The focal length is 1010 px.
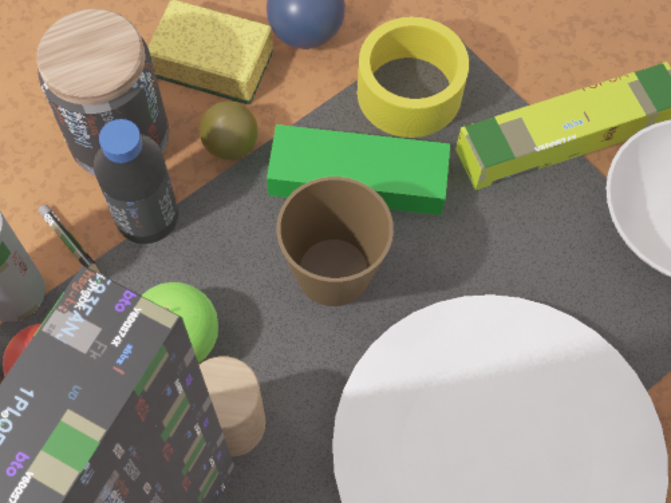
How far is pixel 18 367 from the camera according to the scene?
46.1 centimetres

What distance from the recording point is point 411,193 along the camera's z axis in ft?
2.759

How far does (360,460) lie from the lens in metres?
0.768

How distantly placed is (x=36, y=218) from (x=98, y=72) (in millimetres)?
163

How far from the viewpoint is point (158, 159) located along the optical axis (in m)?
0.776

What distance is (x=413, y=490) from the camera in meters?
0.767

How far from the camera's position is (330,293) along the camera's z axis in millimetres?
787

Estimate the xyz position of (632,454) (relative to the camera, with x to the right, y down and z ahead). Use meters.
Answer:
(0.224, 0.153, 0.774)

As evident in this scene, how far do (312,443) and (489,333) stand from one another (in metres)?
0.165

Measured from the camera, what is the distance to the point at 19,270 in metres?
0.763

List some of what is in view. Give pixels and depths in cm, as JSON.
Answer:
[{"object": "pen", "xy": [67, 237], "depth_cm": 84.3}, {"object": "block", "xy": [363, 159], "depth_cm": 85.4}]

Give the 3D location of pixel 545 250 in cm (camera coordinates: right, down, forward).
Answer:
(17.6, -0.1, 85.5)

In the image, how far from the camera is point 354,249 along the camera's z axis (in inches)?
33.41
